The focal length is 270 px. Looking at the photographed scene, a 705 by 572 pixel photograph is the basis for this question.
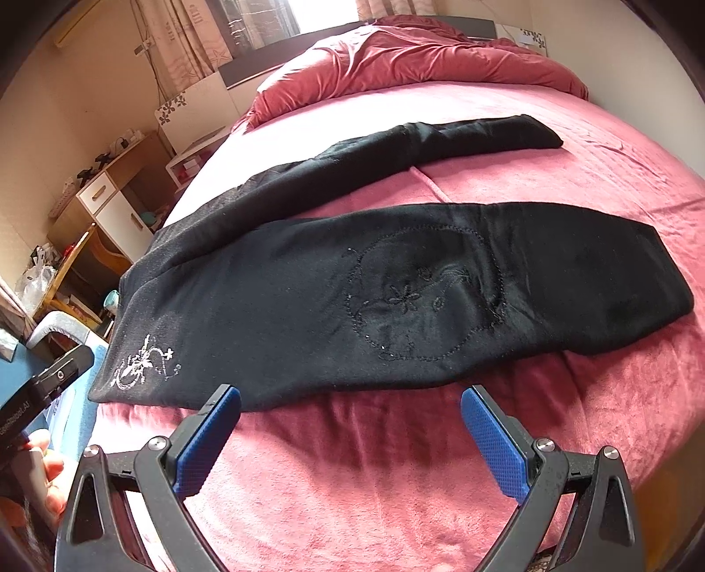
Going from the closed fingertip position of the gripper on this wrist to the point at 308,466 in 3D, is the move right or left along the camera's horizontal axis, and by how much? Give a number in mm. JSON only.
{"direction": "left", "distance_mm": 34}

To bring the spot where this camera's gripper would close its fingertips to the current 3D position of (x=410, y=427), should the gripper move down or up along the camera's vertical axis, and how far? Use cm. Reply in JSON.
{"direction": "down", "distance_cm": 5.4}

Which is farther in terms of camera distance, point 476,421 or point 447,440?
point 447,440

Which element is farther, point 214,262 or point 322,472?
point 214,262

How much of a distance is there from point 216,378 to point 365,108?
2.973ft

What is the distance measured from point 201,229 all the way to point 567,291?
1.518ft

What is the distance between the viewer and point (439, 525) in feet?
0.45

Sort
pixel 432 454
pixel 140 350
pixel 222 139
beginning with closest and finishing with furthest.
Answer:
1. pixel 432 454
2. pixel 140 350
3. pixel 222 139

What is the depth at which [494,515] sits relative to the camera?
128mm

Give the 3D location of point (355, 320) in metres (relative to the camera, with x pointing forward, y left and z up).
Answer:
(0.240, -0.006, -0.012)

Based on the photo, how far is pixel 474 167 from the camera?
0.39 m

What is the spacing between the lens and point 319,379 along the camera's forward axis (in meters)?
0.21

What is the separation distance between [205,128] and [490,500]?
7.861ft

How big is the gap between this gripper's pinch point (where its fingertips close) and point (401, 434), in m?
0.09

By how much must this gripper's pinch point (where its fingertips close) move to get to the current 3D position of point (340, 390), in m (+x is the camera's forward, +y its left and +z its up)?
(0.079, 0.008, -0.030)

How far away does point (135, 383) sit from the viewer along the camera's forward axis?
26.9cm

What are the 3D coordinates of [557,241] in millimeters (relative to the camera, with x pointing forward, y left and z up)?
(214, -213, 67)

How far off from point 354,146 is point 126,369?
47.8 cm

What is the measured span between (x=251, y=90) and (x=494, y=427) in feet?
7.25

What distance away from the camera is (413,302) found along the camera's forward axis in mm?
234

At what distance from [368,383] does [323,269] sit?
0.444ft

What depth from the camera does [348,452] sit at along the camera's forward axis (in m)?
0.19

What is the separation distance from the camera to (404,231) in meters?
0.28

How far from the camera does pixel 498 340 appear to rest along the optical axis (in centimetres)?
18.6

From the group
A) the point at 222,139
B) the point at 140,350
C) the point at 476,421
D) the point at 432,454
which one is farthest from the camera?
the point at 222,139

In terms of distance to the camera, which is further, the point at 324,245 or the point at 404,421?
the point at 324,245

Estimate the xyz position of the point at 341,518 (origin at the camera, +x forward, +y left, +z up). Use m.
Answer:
(0.159, 0.006, -0.158)
